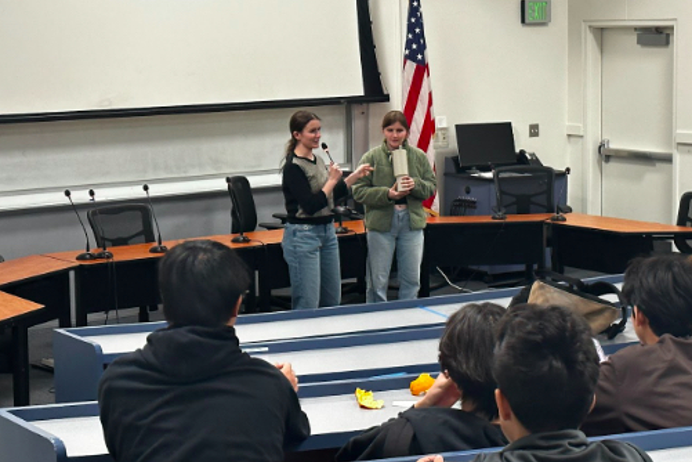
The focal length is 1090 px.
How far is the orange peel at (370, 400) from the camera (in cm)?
328.7
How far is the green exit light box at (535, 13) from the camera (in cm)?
973.4
